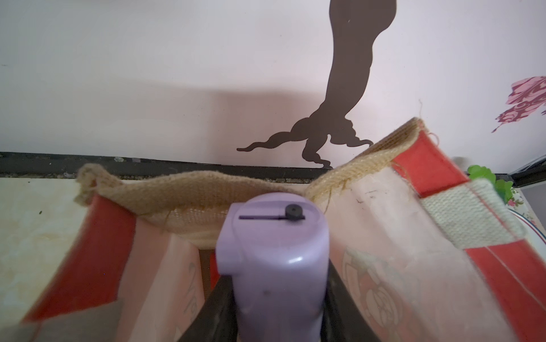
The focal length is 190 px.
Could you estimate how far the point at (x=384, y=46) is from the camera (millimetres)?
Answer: The depth is 202 mm.
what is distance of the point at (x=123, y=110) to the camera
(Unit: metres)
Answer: Somewhere near 0.236 m.
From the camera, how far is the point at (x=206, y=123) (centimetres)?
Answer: 27.1 cm or so.
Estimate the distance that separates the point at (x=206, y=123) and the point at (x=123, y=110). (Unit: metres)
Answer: ~0.097 m
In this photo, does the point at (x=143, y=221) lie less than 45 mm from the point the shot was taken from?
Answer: no
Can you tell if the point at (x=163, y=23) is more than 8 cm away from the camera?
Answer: yes
